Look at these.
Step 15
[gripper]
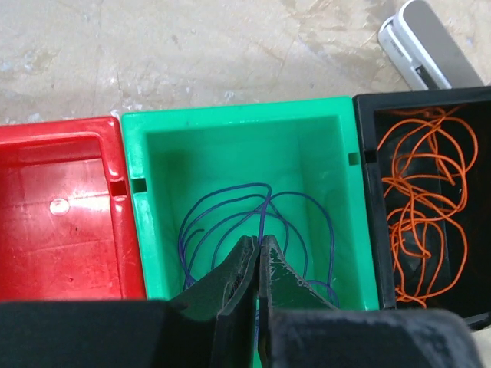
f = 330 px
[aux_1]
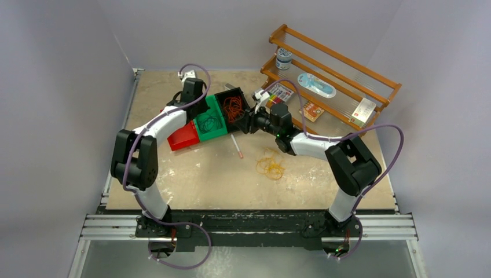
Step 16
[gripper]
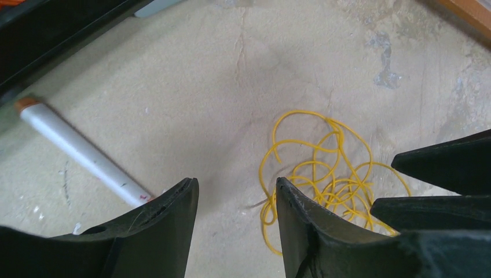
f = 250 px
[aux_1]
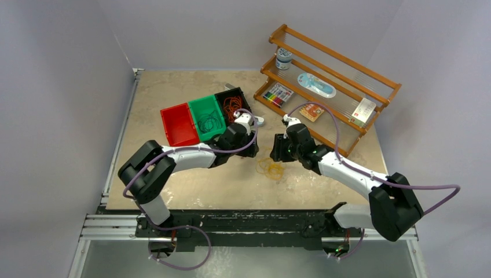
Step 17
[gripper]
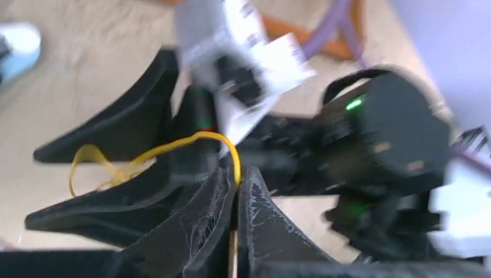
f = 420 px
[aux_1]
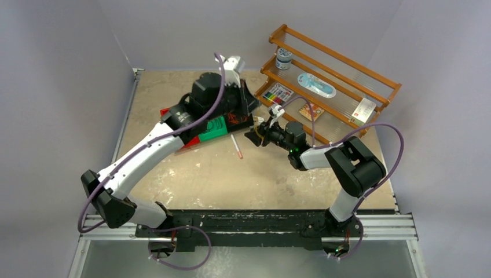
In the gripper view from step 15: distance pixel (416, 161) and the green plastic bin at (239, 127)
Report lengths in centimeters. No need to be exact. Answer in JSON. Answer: {"result_cm": 17}
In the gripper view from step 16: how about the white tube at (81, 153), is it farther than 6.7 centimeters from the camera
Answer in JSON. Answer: {"result": true}
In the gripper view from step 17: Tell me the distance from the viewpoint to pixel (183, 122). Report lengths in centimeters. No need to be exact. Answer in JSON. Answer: {"result_cm": 24}
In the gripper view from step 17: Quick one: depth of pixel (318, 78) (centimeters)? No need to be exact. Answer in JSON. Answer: {"result_cm": 55}
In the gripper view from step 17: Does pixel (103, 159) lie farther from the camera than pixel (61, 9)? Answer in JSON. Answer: {"result": false}
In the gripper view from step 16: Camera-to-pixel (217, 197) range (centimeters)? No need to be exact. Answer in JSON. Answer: {"result_cm": 19}
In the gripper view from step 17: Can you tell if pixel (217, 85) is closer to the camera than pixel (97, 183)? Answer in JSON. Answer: {"result": true}
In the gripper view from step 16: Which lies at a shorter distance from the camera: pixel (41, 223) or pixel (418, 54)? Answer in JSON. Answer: {"result": "pixel (41, 223)"}
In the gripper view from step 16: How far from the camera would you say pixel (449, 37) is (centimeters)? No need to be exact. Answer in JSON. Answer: {"result_cm": 28}
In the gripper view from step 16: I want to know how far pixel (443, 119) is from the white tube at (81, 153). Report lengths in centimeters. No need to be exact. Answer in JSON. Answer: {"result_cm": 35}
